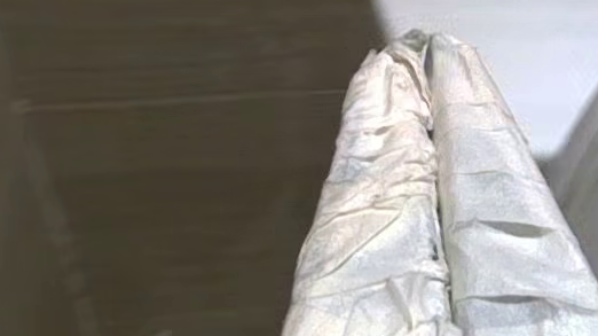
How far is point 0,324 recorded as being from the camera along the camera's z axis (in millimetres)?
608

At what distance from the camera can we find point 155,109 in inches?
26.10

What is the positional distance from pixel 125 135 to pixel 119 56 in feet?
0.276

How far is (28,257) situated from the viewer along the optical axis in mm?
670

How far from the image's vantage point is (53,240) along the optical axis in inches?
29.04

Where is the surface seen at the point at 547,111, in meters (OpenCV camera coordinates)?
(0.129, -0.029, 0.376)

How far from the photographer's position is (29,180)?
67.4cm

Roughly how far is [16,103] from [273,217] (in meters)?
0.270

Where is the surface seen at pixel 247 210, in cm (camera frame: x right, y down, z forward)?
(-4.9, 4.1, 75.9)

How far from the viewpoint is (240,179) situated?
0.731 m

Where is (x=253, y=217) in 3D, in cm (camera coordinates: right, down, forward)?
(-4.3, 4.8, 76.7)

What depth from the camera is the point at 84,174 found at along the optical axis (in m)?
0.701

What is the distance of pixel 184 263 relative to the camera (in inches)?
31.28

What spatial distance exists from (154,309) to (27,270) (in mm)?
197

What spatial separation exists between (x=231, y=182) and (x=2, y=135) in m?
0.214

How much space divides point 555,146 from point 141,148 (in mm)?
428

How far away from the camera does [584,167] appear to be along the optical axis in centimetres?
31.3
